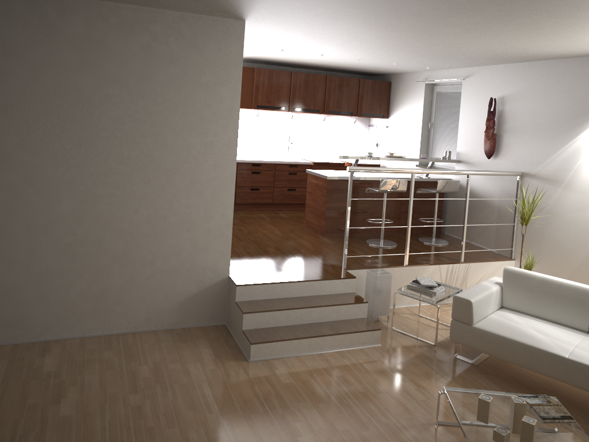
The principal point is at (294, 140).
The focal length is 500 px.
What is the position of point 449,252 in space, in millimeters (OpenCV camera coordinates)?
(1743, 1259, 5665)

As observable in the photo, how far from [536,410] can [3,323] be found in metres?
3.90

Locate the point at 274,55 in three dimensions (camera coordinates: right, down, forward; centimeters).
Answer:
(-28, -119, 706)

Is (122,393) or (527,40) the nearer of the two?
(122,393)

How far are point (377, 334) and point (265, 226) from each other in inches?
107

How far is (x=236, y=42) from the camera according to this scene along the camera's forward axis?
4553 millimetres

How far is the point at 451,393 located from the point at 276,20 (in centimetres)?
317

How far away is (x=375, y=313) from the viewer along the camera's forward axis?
4937 millimetres

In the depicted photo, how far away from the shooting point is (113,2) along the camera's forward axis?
4.14 metres

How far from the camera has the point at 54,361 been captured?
3.81 metres

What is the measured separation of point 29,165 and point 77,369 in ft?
5.24

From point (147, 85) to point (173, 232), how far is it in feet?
4.29

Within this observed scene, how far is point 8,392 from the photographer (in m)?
3.36

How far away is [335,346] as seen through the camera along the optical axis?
14.1 feet

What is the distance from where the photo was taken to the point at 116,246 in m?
4.29

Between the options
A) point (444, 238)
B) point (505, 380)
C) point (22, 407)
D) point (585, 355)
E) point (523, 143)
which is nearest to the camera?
point (22, 407)

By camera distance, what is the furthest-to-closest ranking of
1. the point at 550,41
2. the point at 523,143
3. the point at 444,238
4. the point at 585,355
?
1. the point at 444,238
2. the point at 523,143
3. the point at 550,41
4. the point at 585,355

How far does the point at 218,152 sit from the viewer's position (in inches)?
180

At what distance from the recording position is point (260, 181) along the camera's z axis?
788 centimetres

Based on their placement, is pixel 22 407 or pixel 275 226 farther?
pixel 275 226

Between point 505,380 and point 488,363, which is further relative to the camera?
point 488,363

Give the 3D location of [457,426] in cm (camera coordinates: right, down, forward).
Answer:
(108, 189, 333)

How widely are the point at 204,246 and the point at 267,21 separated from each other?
2111 mm
